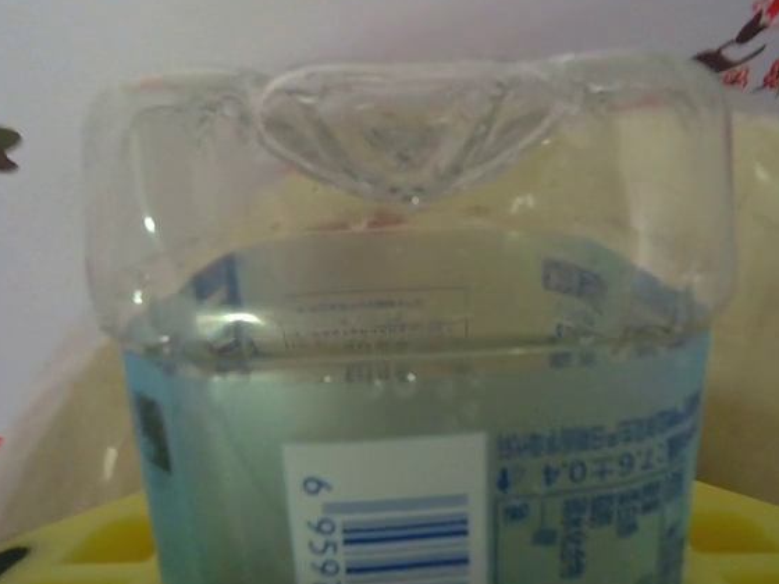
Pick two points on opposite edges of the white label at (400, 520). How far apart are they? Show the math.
Real size ≈ 1.8 cm
Edges: (291, 522), (487, 519)
Size in pixels = √((487 - 291)² + (522 - 519)²) = 196 px
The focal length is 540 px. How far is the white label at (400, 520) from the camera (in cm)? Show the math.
Distance = focal length · real size / size in pixels = 540 · 1.8 / 196 = 5.0 cm
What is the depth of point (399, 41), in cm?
24.7
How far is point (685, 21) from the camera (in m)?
0.280
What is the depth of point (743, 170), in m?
0.172
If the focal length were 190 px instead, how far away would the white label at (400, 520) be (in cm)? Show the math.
Distance = focal length · real size / size in pixels = 190 · 1.8 / 196 = 1.7 cm
